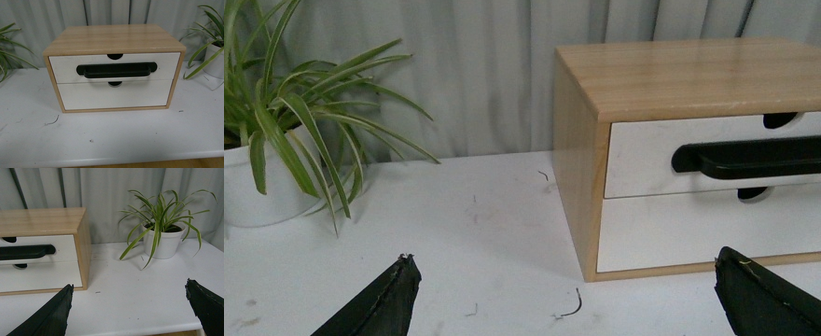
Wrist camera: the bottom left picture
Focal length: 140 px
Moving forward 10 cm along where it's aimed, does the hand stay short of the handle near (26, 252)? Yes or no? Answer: yes
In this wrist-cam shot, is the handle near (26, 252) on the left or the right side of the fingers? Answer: left
